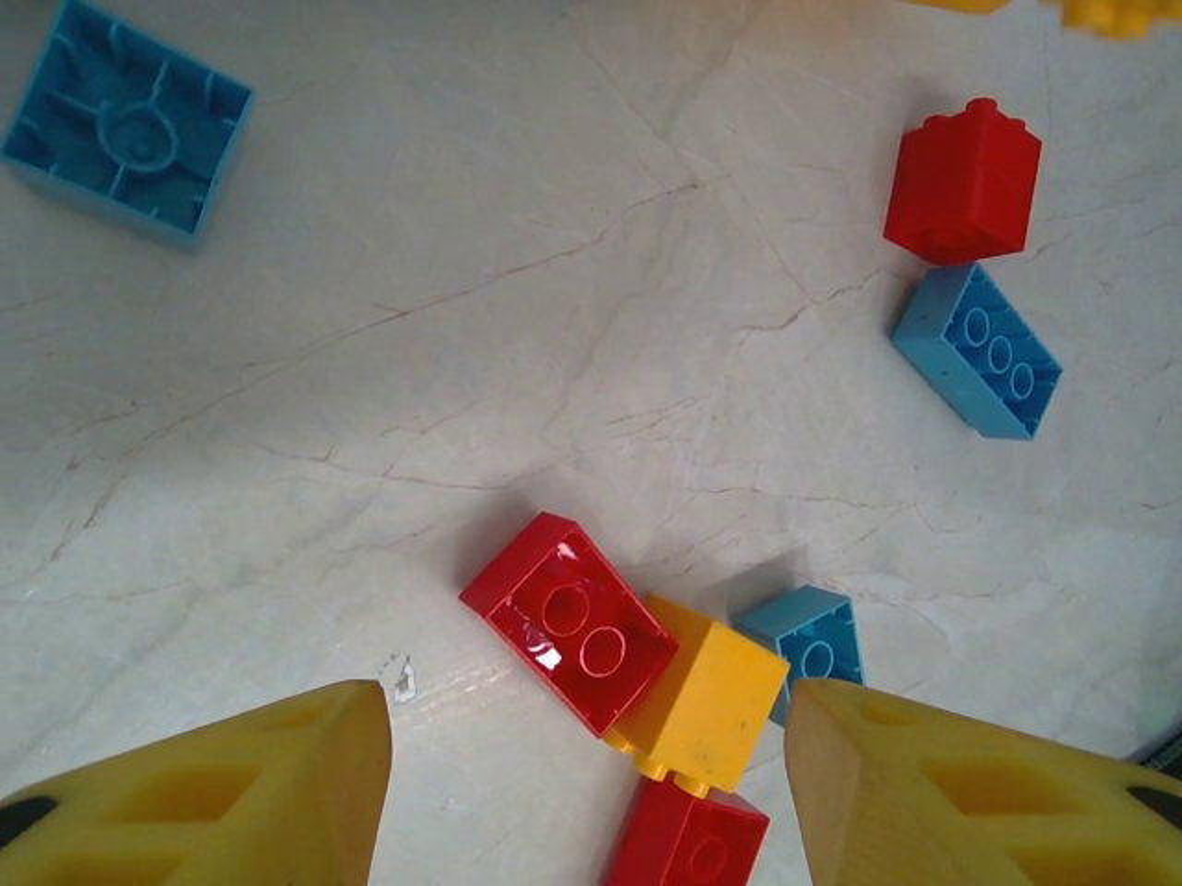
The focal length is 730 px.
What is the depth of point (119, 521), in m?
0.152
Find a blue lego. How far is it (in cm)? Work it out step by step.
Position in the image: (124, 128)
Edges: (93, 209), (163, 44)
Apparent span = √((163 - 93)² + (209 - 44)²) = 179 px
Real span ≈ 3.3 cm
Depth = focal length · real span / apparent span = 730 · 3.3 / 179 = 13.5 cm
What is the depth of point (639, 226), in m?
0.206
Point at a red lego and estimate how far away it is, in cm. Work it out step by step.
Position in the image: (966, 170)
Edges: (950, 263), (979, 97)
Apparent span = √((979 - 950)² + (263 - 97)²) = 169 px
Real span ≈ 5.3 cm
Depth = focal length · real span / apparent span = 730 · 5.3 / 169 = 22.9 cm
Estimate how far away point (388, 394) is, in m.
0.176
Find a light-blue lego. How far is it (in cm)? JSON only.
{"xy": [806, 622], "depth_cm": 21.3}
